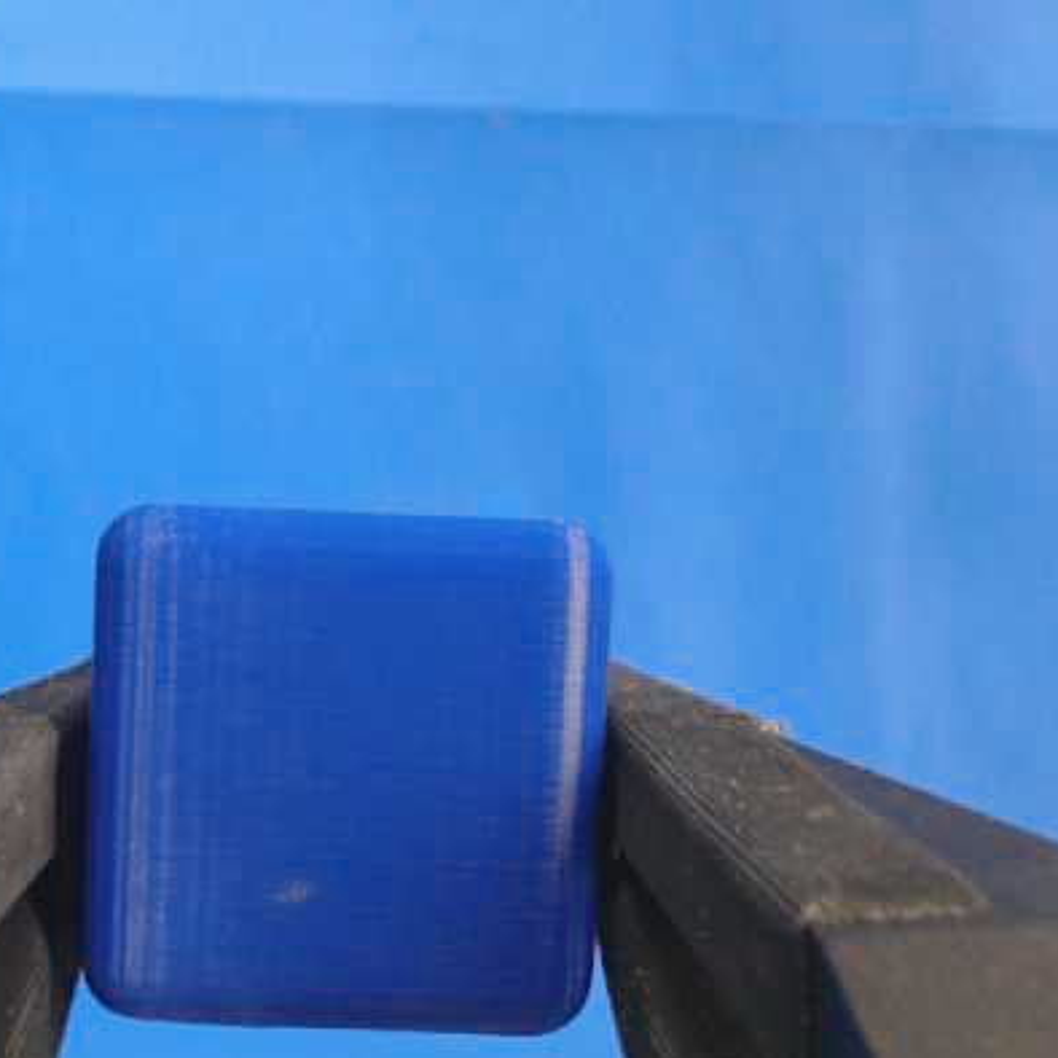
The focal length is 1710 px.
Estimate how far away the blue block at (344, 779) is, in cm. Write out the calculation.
Actual size ~ 4.1 cm
Opposite edges: (334, 1027), (355, 515)
Size in the image = sqrt((355 - 334)**2 + (1027 - 515)**2) = 512 px
Depth = focal length * actual size / size in the image = 1710 * 4.1 / 512 = 13.7 cm
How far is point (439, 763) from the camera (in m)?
0.135
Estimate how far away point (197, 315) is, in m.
0.370
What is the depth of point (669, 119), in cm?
37.2
